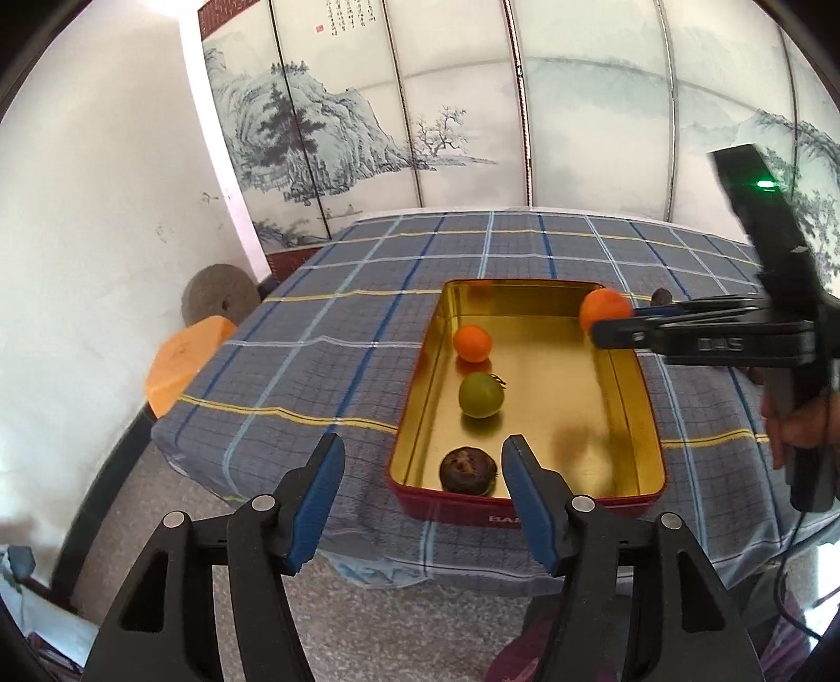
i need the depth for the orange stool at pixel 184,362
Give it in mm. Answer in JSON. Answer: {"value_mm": 703}
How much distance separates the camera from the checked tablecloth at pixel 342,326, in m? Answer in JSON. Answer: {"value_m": 0.396}
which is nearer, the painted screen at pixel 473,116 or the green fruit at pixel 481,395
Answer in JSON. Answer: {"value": "green fruit"}
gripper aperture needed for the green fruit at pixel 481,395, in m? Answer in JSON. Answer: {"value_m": 0.037}
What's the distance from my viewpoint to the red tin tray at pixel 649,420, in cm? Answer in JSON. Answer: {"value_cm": 17.9}
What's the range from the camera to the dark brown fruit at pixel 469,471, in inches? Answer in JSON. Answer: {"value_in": 7.9}
